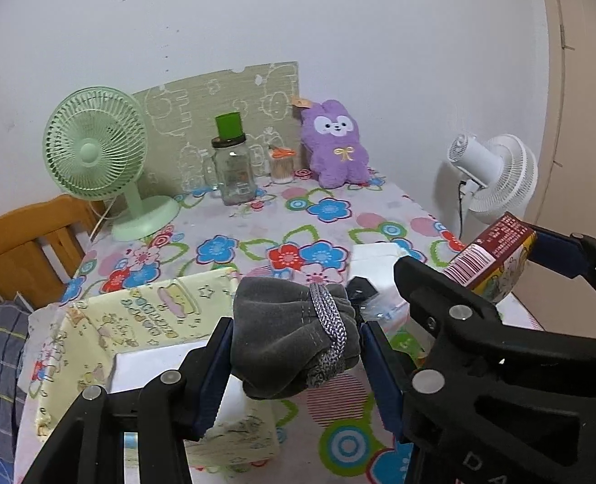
Prompt: Let me know the depth of the surface at (264,176). I need it in cm.
Response: Roughly 69.2cm from the viewpoint.

Prompt: How far from the camera would you say the surface at (92,157) is? I need it in cm.
Response: Approximately 35.8cm.

Prompt: How far is the surface at (195,172) from me, looking through this camera? I need it in cm.
Response: Around 65.6cm.

